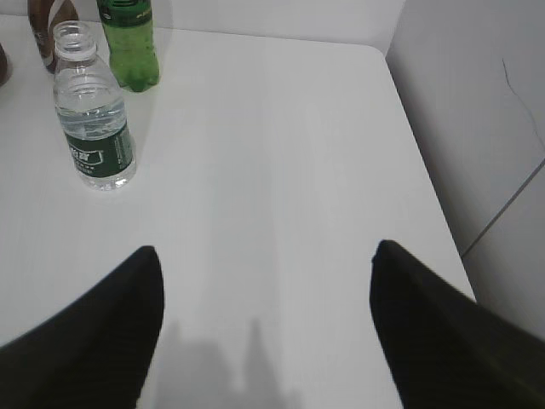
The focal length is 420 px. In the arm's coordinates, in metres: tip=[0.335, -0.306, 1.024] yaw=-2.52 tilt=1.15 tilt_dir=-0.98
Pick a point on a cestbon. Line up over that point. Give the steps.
Cestbon: at (91, 111)
Going straight down, the gripper lands: below the picture
Gap right in the picture ≈ -0.140 m
Gap up in the picture ≈ 0.229 m
Picture right, in the arm's axes = (cos(yaw), sin(yaw)) = (cos(-2.52), sin(-2.52)) = (-0.813, -0.582)
Picture up, in the arm's axes = (-sin(yaw), cos(yaw)) = (0.582, -0.813)
Move = gap right × picture right + gap up × picture up = -0.140 × (-0.813, -0.582) + 0.229 × (0.582, -0.813) = (0.247, -0.105) m
New position = tip + move = (0.335, -0.306) + (0.247, -0.105) = (0.582, -0.411) m
Distance to move = √(0.247² + (-0.105)²) = 0.268 m
Lined up before the move (within 0.02 m)? 0.268 ≥ 0.02, so no
